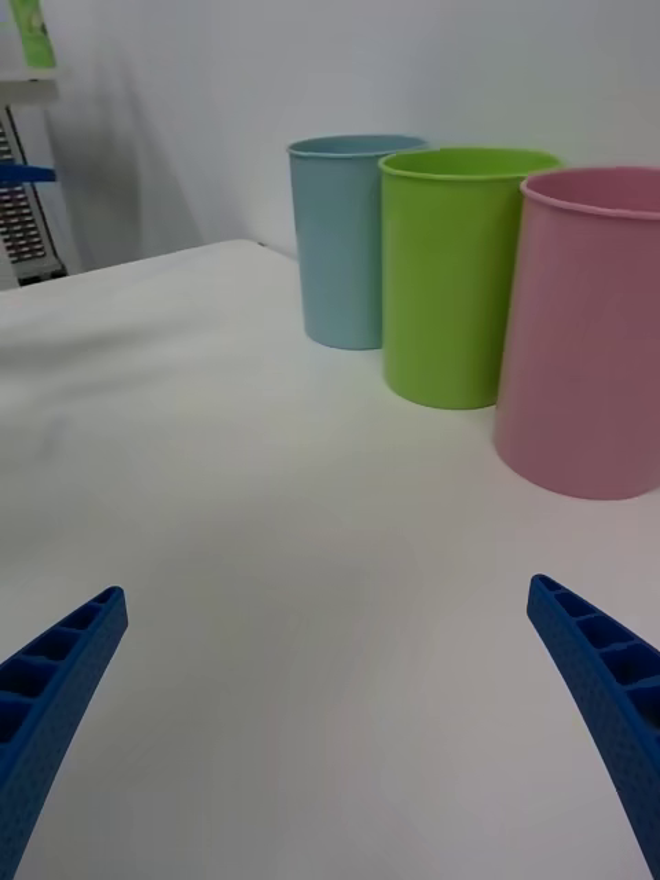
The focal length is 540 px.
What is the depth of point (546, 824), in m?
0.255
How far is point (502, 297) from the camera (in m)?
0.482
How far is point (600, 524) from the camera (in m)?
0.413
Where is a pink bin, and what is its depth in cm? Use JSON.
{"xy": [580, 380], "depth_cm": 38.6}
